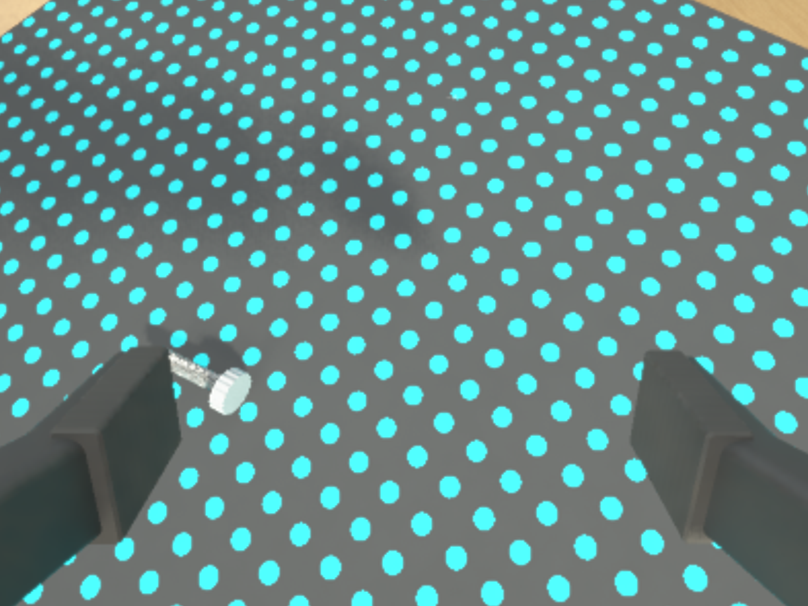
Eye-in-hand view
1. What forward distance along the gripper's pointing direction separates the fingertips from the bolt in cm?
5.7cm
2. For the next grasp on the bolt, shift left or shift right?
left
3. Relative to the hand, does pixel (582, 305) fall on the left or right?
right
